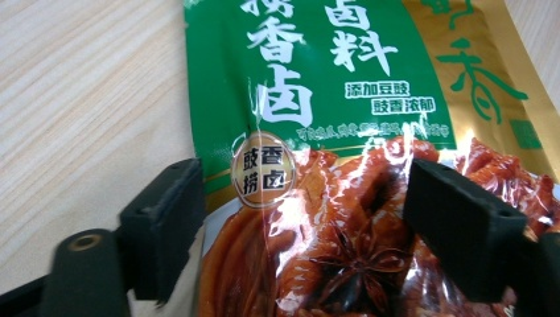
Question: Distance, the pouch near (330, 79) to the surface at (74, 213), in centimetres? Answer N/A if you can't see it.
Answer: 10.8 centimeters

